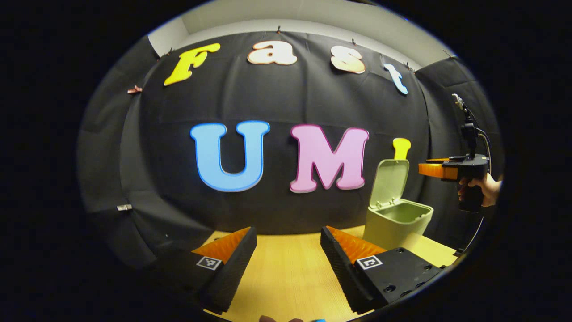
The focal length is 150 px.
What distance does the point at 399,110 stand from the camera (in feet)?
1.80

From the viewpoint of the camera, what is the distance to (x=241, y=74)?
1.611 feet

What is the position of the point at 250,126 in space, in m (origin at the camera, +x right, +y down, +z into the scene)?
(-0.139, -0.162, 0.519)

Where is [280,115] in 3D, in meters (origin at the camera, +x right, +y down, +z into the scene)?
(-0.022, -0.216, 0.531)

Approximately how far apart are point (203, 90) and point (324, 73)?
552mm

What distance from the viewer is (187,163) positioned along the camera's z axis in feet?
1.70

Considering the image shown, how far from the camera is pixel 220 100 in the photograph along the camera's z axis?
1.619 feet

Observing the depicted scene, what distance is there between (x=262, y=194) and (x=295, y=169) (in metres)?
0.18

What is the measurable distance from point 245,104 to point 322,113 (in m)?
0.32

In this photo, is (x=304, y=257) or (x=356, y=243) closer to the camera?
(x=356, y=243)

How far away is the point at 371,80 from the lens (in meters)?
0.52

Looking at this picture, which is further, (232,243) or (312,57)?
(312,57)

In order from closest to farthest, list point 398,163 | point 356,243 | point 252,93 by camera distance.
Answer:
point 356,243 < point 398,163 < point 252,93

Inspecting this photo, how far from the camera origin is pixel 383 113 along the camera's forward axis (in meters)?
0.55

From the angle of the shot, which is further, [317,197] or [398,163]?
[317,197]

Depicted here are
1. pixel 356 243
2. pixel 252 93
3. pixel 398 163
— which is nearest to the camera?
pixel 356 243

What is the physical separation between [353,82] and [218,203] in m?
0.91

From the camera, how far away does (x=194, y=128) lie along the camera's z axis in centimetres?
48.8

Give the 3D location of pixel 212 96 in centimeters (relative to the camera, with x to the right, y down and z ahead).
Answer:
(-31.4, -32.7, 48.6)

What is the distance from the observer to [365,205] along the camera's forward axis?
2.066 feet

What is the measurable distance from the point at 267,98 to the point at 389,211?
28.39 inches

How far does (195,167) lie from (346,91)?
30.36 inches

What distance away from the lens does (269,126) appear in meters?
0.53
